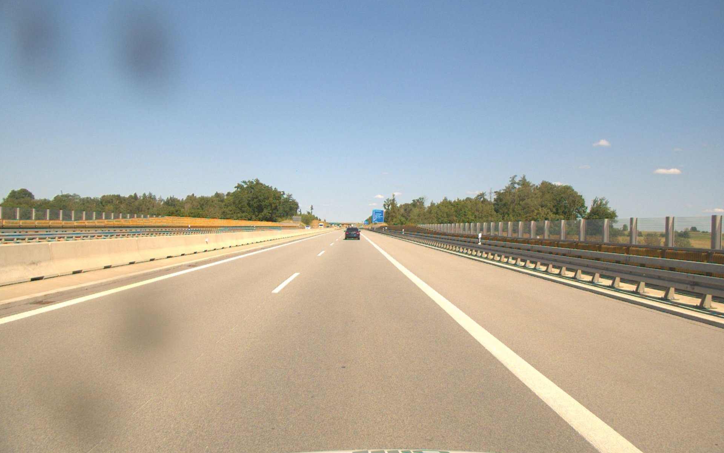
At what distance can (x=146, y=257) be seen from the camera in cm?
2152

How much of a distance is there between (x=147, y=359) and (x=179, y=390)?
5.04 feet

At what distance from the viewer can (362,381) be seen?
6052mm

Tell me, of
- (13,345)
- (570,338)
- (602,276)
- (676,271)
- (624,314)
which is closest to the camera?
(13,345)

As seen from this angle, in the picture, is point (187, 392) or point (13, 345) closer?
point (187, 392)

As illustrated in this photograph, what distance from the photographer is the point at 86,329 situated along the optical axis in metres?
8.91

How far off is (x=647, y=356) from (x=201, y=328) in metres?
6.08

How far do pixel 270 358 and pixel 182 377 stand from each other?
3.88 ft

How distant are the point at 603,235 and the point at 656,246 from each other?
351 cm

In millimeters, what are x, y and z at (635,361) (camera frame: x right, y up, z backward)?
(3182, -1502, -7101)

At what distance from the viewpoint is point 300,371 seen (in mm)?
6502

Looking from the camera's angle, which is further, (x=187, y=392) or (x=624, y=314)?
(x=624, y=314)

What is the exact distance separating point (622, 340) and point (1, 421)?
24.1 feet

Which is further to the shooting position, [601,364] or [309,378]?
[601,364]

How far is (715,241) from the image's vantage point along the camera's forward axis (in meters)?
13.4

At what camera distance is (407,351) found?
754 centimetres

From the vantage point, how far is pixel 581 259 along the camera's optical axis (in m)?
17.3

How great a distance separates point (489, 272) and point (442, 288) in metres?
5.72

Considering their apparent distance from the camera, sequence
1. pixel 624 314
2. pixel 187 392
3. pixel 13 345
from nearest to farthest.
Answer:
pixel 187 392 → pixel 13 345 → pixel 624 314

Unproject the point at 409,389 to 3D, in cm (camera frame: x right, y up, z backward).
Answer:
(45, -147, -582)

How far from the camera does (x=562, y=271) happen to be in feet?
64.2

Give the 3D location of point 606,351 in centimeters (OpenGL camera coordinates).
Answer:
(310, -150, -771)

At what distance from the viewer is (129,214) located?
200 ft
